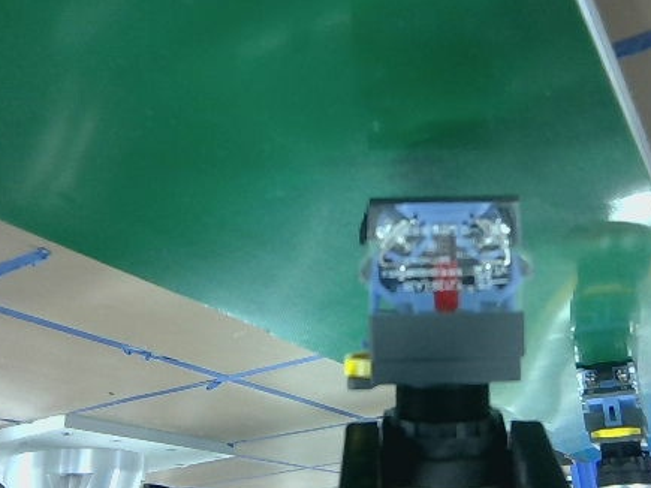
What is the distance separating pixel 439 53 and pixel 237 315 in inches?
5.63

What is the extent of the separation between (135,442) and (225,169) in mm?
655

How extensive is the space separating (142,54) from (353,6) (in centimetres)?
4.1

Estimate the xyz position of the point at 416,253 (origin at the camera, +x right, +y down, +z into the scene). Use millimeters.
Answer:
(19, 2, 142)

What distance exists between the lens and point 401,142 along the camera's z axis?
0.161 metres

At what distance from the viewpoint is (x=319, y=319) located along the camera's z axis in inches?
10.24

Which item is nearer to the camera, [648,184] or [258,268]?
[648,184]

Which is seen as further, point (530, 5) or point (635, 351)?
point (635, 351)

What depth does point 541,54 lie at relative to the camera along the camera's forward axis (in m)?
0.133

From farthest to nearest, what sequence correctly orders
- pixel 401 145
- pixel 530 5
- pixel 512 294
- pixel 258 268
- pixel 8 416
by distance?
1. pixel 8 416
2. pixel 258 268
3. pixel 401 145
4. pixel 512 294
5. pixel 530 5

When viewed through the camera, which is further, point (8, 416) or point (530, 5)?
point (8, 416)

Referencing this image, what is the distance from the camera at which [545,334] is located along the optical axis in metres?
0.295

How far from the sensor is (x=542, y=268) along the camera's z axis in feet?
0.754

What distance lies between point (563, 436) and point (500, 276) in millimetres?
412

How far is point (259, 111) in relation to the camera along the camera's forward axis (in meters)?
0.149

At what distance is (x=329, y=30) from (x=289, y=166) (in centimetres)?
4.7

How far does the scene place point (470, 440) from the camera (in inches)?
5.59

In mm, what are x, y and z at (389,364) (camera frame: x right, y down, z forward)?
(13, 24, 141)

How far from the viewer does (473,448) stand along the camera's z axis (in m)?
0.142

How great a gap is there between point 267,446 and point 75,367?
39.8 cm

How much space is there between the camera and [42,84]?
13.9 cm

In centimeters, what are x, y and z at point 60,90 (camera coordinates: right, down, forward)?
(-5.2, -3.0, 14.1)

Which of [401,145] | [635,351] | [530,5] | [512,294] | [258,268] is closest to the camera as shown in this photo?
[530,5]
